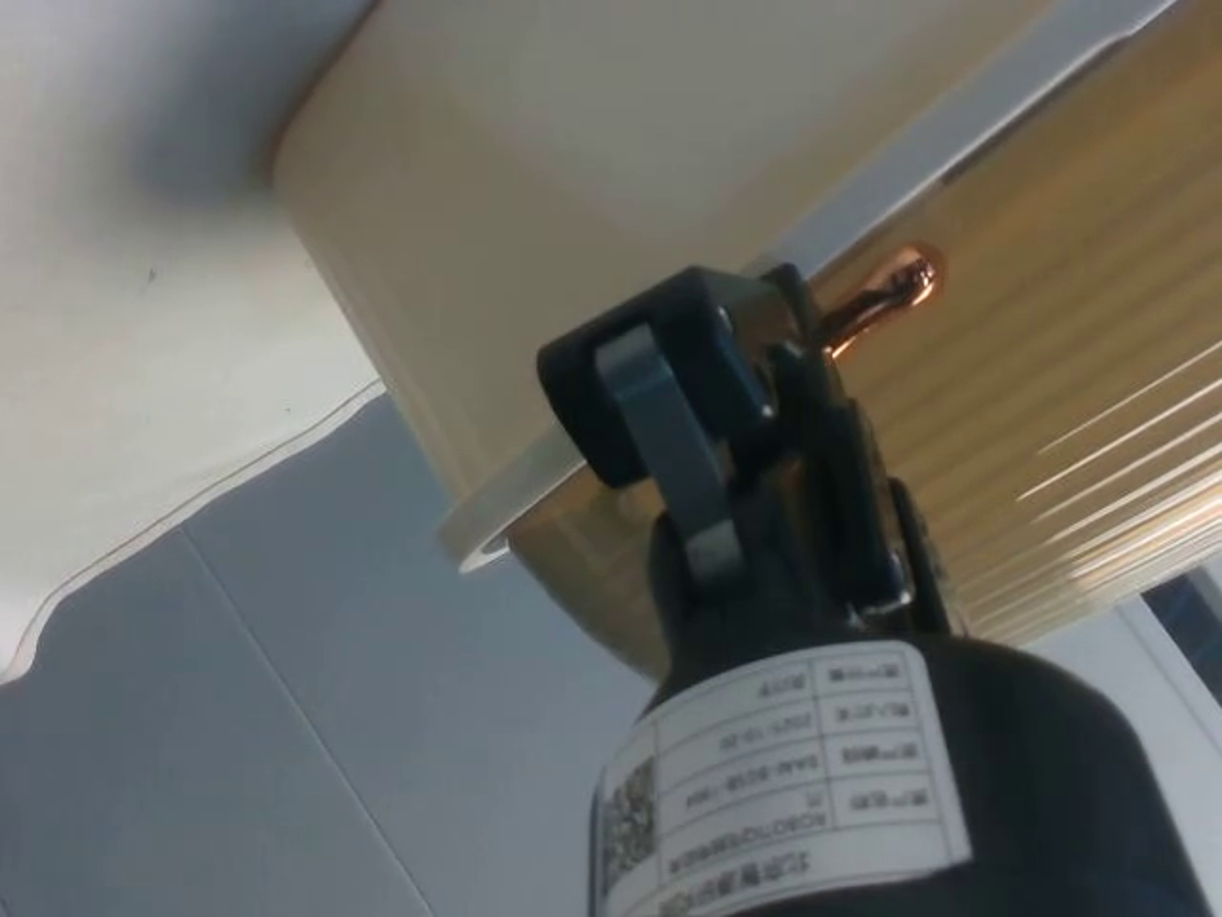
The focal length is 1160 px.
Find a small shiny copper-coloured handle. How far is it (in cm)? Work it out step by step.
Location: (909, 277)
Opposite edges: (869, 275), (894, 316)
Apparent size = √((894 − 869)² + (316 − 275)²) = 48 px
Actual size ≈ 1.1 cm
Distance = focal length × actual size ÷ apparent size = 1160 × 1.1 ÷ 48 = 26.6 cm
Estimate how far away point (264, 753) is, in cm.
134.2
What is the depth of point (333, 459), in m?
1.353
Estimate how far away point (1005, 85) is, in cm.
22.3
